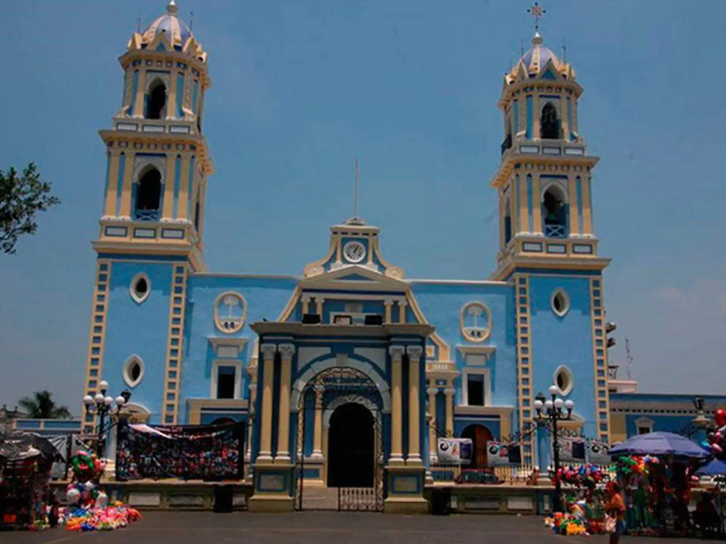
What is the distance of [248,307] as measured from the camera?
3875 cm

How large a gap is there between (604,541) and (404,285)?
65.5 ft

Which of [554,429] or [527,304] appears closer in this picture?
[554,429]

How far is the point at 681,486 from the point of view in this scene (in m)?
20.9

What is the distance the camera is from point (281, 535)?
58.3ft

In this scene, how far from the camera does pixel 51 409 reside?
61688 mm

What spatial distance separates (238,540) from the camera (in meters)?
16.9

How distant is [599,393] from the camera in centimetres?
3797

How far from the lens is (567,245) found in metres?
39.7

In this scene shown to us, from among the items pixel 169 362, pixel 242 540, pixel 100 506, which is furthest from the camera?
pixel 169 362

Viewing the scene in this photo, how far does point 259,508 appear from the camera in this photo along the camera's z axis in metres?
23.2

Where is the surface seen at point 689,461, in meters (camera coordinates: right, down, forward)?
(7.98, 4.64, 21.11)

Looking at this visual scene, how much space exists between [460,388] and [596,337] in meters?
6.62

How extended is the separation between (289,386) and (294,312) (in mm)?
13732

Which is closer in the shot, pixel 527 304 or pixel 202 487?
pixel 202 487

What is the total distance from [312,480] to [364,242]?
11288mm

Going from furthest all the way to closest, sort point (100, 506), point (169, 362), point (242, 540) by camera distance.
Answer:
point (169, 362)
point (100, 506)
point (242, 540)

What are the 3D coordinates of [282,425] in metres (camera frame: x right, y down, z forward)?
(-2.23, 4.25, 23.84)

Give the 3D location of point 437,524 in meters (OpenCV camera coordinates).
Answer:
(1.80, 6.08, 20.77)

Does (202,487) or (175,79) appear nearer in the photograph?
(202,487)

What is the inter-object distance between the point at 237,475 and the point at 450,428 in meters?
13.8

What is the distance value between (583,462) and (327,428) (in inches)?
403

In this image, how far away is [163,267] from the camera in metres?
37.7
